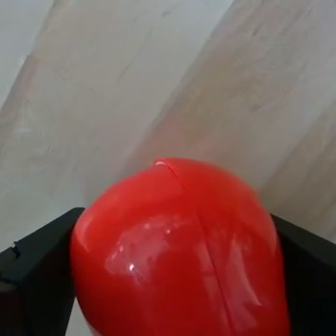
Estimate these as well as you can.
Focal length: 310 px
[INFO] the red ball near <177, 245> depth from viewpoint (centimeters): 6.8
